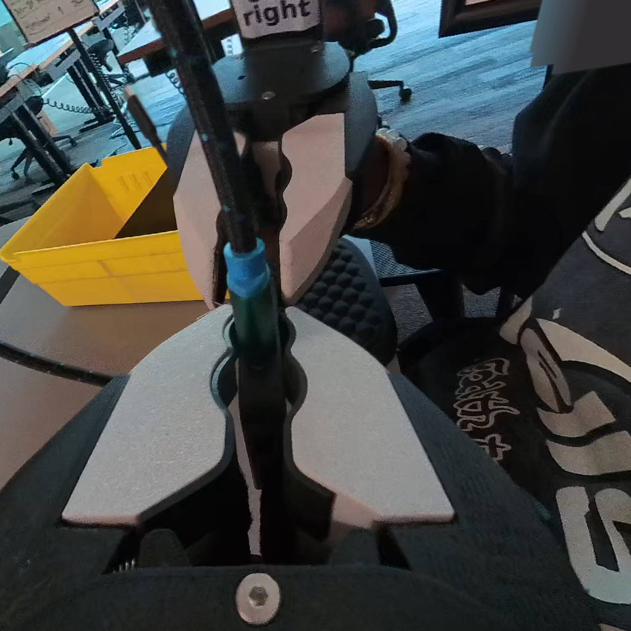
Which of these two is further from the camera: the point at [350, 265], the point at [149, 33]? the point at [149, 33]
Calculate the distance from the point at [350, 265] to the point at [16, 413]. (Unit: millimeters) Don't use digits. three hundred ninety-four millimetres
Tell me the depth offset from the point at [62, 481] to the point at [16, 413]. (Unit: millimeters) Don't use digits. three hundred eight millimetres
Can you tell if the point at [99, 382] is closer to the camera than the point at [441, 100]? yes
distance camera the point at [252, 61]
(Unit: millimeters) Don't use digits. one hundred ninety-five millimetres
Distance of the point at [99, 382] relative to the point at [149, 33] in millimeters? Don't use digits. one thousand eight hundred eighty-four millimetres
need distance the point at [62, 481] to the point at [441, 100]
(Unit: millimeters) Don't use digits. two thousand five hundred thirty-one millimetres
